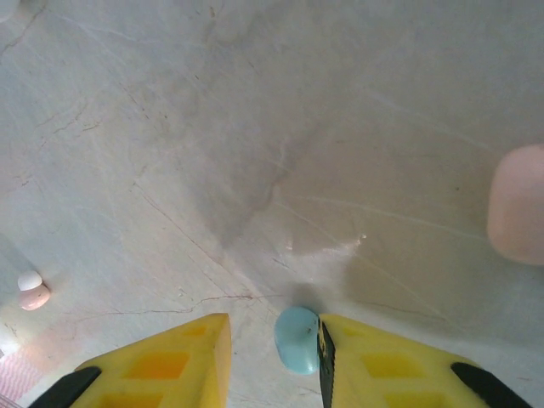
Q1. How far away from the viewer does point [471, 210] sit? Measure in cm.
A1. 7.1 cm.

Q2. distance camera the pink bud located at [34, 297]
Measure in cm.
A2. 20.4 cm.

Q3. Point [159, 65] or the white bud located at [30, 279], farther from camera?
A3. The white bud located at [30, 279].

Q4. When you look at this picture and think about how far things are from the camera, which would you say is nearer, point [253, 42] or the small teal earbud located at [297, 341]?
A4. Point [253, 42].

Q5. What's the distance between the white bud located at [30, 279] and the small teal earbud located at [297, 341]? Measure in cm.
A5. 18.2 cm.

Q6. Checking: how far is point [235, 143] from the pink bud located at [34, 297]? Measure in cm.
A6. 19.0 cm.

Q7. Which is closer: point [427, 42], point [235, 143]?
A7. Point [427, 42].

